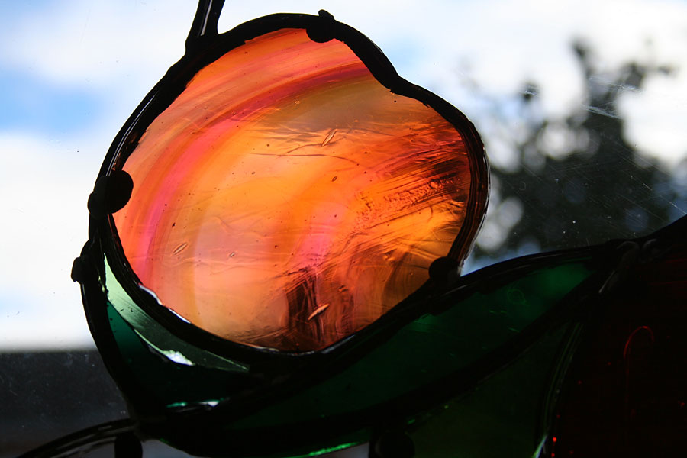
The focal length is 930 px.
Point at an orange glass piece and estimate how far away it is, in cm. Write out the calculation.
Location: (291, 194)
Opposite edges: (120, 233), (480, 151)
Size in pixels = √((480 − 120)² + (233 − 151)²) = 369 px
Actual size ≈ 6.0 cm
Distance from the camera = focal length × actual size ÷ size in pixels = 930 × 6.0 ÷ 369 = 15.1 cm
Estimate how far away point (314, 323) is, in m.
0.15
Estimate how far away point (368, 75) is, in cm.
15.3
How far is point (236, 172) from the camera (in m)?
0.15
